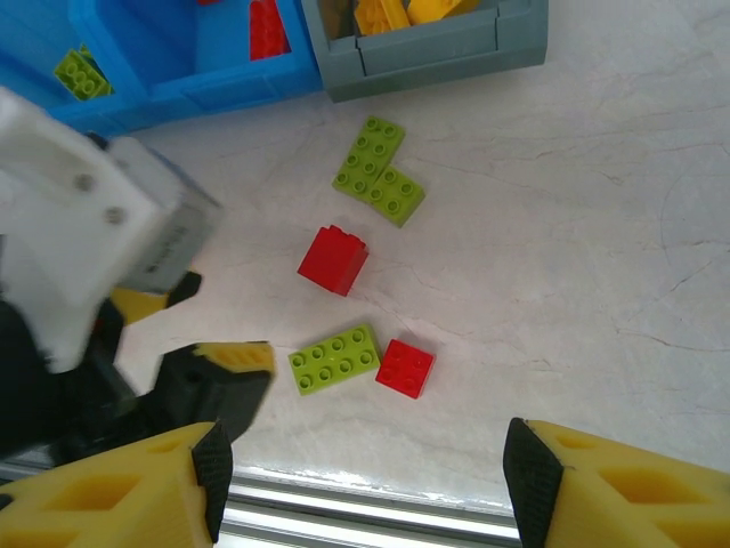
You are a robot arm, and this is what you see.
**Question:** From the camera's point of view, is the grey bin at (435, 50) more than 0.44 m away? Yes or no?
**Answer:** no

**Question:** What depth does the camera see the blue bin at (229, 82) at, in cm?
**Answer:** around 34.1 cm

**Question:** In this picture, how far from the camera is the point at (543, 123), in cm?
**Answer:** around 32.3 cm

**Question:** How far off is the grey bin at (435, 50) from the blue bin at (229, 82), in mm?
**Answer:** around 156 mm

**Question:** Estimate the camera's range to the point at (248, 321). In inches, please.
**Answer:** around 14.3 in

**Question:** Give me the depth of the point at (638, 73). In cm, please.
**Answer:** around 31.1 cm

